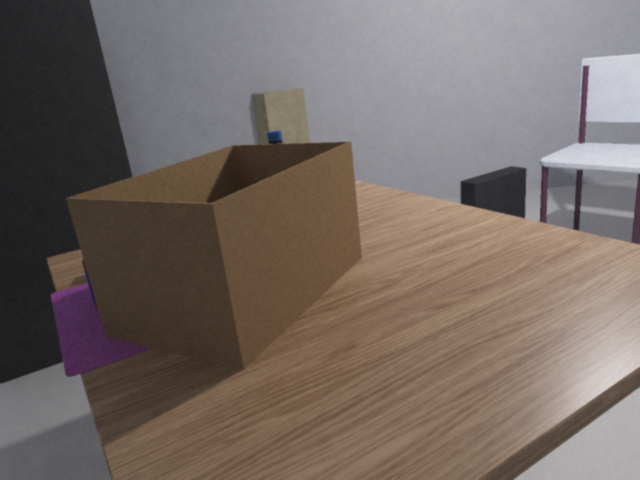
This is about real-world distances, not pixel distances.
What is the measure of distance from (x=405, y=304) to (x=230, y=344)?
0.896 ft

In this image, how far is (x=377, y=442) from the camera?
1.627 ft

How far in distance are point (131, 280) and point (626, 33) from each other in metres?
3.441

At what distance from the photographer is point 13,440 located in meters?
1.531

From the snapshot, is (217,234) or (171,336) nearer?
(217,234)

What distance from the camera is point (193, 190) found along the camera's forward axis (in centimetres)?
90.6

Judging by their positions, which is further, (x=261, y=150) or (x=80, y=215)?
(x=261, y=150)

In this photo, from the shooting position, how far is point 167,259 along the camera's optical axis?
63.8cm

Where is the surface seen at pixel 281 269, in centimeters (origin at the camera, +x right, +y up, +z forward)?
(-5.4, -4.1, 70.6)

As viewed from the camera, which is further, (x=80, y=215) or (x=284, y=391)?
(x=80, y=215)

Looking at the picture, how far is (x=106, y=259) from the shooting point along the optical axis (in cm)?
69.7

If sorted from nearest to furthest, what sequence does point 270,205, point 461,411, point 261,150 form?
1. point 461,411
2. point 270,205
3. point 261,150

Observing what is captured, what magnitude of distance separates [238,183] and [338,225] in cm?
27.1

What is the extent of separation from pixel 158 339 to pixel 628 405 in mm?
1303

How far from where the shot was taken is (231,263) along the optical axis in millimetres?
606

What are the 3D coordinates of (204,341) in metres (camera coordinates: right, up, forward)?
(-0.152, -0.133, 0.660)

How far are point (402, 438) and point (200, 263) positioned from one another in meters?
0.305

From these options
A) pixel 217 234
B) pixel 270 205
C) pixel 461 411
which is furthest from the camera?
pixel 270 205

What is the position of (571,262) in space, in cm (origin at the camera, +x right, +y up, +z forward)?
(41.6, -3.7, 83.1)

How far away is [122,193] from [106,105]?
3.977ft

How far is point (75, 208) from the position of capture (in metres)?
0.690

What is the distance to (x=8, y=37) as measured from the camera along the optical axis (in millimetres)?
1615

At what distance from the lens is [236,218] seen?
0.609 m
